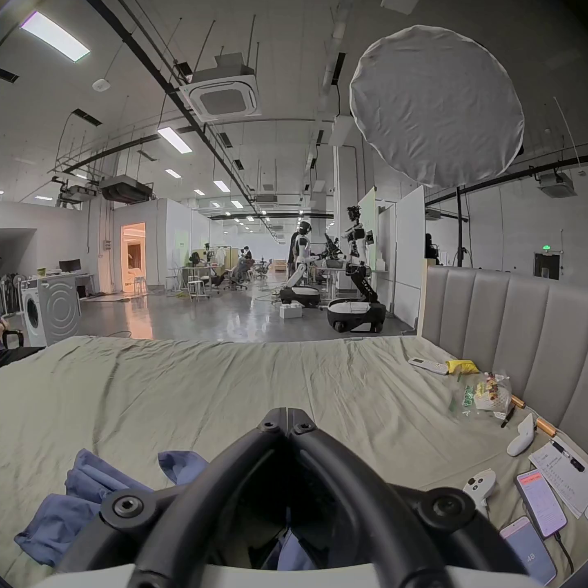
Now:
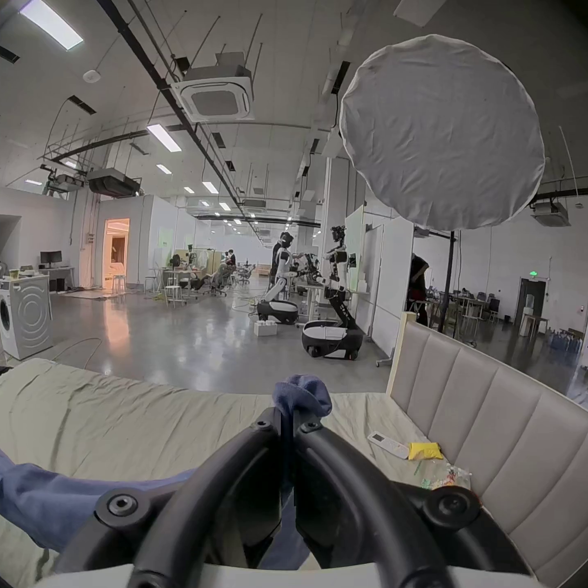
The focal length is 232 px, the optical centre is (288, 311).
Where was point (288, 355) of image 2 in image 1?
[315, 333]
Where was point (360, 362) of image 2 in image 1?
[385, 335]
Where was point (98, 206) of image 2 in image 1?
[112, 213]
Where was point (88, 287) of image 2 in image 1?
[109, 291]
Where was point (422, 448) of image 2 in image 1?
[459, 363]
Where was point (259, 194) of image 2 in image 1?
[269, 190]
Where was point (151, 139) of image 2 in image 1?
[161, 143]
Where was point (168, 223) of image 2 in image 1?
[183, 225]
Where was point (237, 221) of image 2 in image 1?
[249, 219]
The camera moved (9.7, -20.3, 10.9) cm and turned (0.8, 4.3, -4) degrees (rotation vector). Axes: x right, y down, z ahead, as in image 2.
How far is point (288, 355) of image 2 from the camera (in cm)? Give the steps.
In image 1: (315, 333)
Lens distortion: small
Corrected for the turn = (315, 333) rotated by (-0.8, -4.3, 4) degrees = (296, 337)
Shift in y = 337 - 355 = -18 px
Pixels from centre = 337 - 311 = 26 px
Depth = (focal length * move down - pixels from centre * move ahead) / shift = (232 * (-20.3) - 26 * 10.9) / (-18) = (-4709.6 - 283.4) / (-18) = -4993 / (-18) = 277.4 cm
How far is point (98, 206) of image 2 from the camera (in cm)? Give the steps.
In image 1: (112, 213)
Lens distortion: too large to triangulate
Estimated depth ~ 532.8 cm
